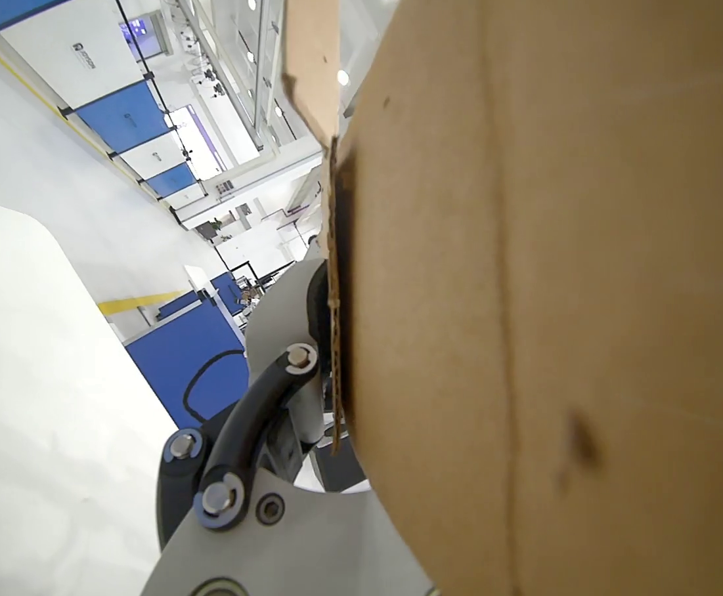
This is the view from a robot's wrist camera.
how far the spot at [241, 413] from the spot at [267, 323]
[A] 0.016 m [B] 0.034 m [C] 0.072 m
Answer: B
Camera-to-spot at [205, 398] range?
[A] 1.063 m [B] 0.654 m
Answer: A
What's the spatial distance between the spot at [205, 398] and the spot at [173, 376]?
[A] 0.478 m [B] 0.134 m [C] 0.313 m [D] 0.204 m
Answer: B
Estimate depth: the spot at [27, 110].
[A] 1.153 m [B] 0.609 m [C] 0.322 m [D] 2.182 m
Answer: D
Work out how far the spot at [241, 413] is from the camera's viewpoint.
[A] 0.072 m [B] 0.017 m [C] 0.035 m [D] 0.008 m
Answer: A
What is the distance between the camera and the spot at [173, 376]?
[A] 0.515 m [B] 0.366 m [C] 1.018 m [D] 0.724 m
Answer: C
